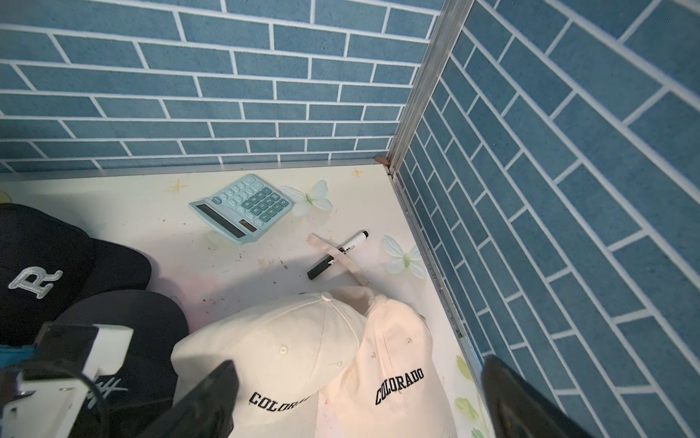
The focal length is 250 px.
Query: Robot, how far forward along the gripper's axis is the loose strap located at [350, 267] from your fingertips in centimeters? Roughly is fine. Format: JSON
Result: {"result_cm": 33}
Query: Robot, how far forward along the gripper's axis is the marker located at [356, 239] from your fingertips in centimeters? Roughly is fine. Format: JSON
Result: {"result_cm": 39}
